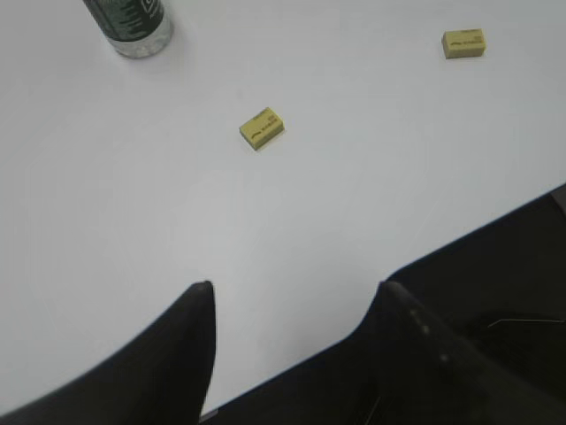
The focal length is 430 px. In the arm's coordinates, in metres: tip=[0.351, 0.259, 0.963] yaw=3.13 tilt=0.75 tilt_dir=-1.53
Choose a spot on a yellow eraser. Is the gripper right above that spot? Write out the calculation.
Yellow eraser: at (266, 124)
Spot straight below the gripper: (302, 354)
Error right in the picture ≈ -0.028 m
Error up in the picture ≈ 0.178 m
Picture right, in the arm's axes = (cos(yaw), sin(yaw)) = (cos(3.13), sin(3.13)) = (-1.000, 0.012)
Picture up, in the arm's axes = (-sin(yaw), cos(yaw)) = (-0.012, -1.000)
Move = error right × picture right + error up × picture up = -0.028 × (-1.000, 0.012) + 0.178 × (-0.012, -1.000) = (0.026, -0.178) m
Target = tip + move = (0.351, 0.259) + (0.026, -0.178) = (0.377, 0.081) m
Length of the move = √(0.026² + (-0.178)²) = 0.180 m
Lined up (within 0.02 m)? 0.180 ≥ 0.02, so no
